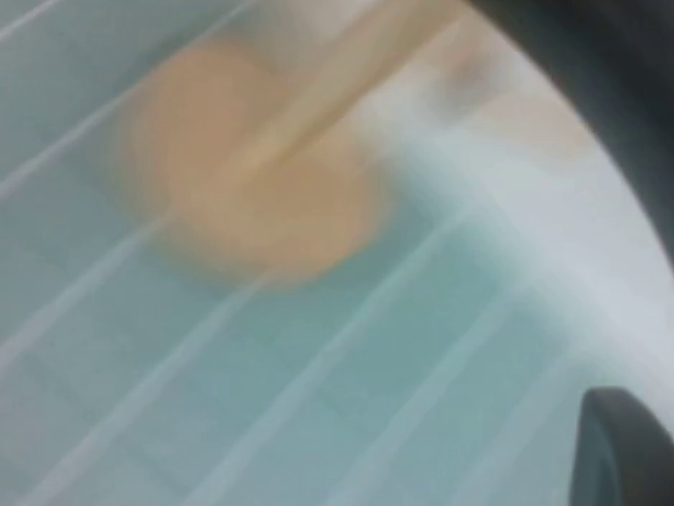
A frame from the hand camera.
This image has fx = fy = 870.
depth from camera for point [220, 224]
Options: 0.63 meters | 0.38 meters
0.38 meters
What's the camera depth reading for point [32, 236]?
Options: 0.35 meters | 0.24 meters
0.35 meters
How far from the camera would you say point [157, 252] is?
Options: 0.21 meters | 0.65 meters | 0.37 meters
0.37 meters
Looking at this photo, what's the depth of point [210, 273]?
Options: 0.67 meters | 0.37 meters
0.37 meters
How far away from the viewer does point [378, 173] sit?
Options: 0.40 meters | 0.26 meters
0.40 meters
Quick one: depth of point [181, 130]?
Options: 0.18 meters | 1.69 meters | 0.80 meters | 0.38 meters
0.38 meters
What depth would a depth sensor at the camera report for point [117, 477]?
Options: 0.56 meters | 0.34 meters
0.34 meters
